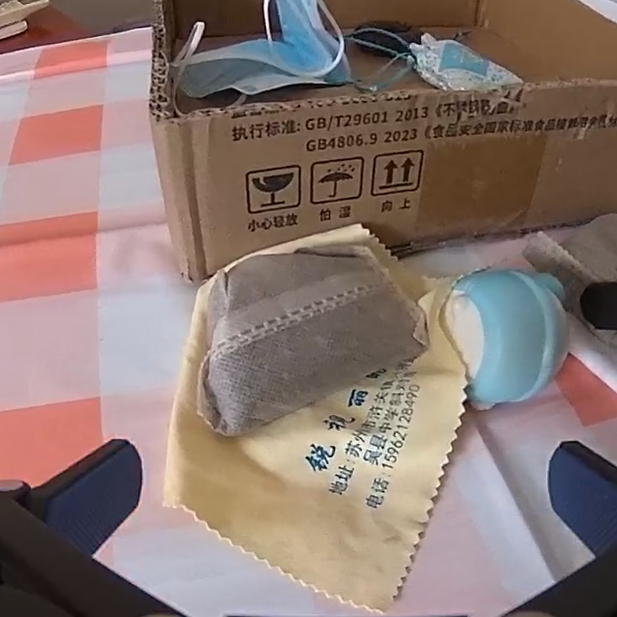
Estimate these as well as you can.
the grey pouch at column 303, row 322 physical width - 55 mm
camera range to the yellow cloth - 193 mm
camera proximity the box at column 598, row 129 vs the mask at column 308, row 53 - the box
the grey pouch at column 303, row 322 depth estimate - 213 mm
